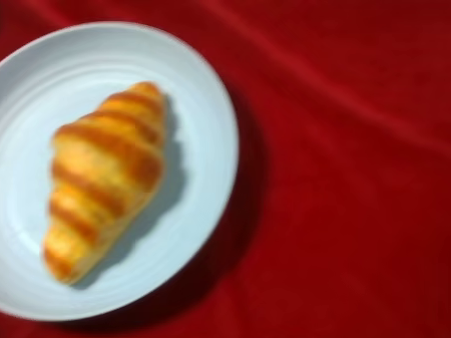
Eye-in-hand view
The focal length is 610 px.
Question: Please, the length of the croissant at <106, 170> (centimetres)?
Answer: 11.7

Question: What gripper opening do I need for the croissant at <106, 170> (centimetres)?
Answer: 7.1

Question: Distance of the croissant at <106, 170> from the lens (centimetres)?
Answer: 40.0

